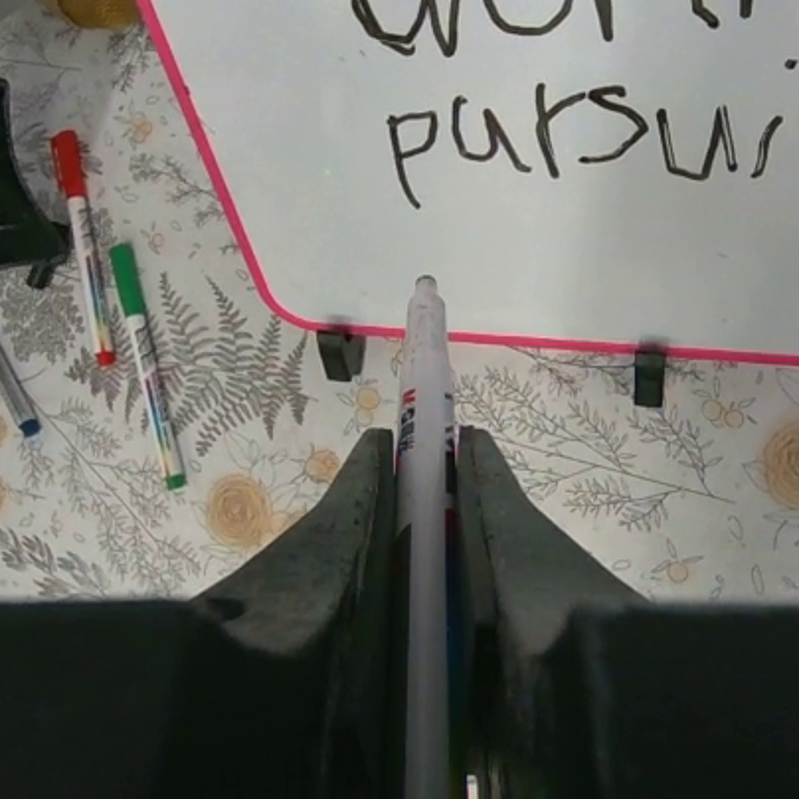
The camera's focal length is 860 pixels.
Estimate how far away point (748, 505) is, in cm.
38.8
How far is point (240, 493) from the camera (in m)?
0.466
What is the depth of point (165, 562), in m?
0.479
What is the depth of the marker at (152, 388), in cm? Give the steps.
Actual size ≈ 14.1 cm
Edges: (119, 244), (175, 487)
Size in pixels = √((175 - 119)² + (487 - 244)²) = 249 px
Distance = focal length · actual size / size in pixels = 860 · 14.1 / 249 = 48.7 cm
